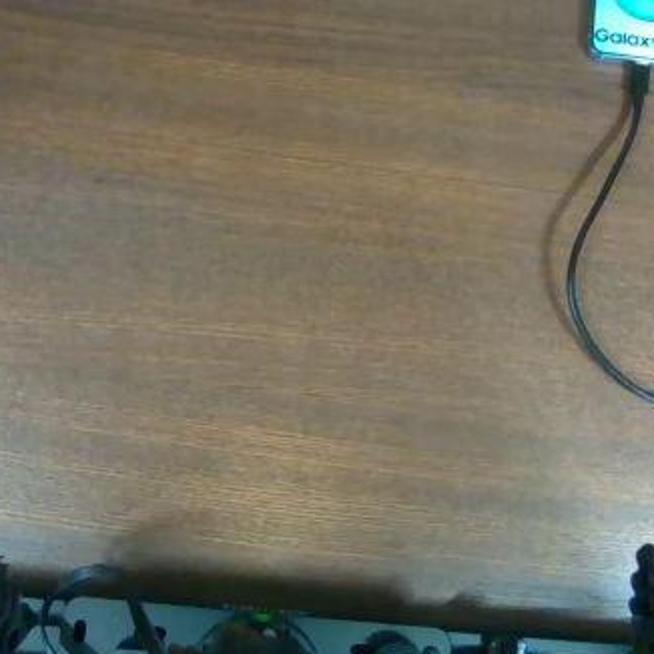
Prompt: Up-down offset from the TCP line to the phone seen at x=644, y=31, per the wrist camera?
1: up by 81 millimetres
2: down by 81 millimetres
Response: 1

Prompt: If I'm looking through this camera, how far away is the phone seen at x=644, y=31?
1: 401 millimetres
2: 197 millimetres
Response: 1

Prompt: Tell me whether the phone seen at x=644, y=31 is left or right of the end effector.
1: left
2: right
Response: 2

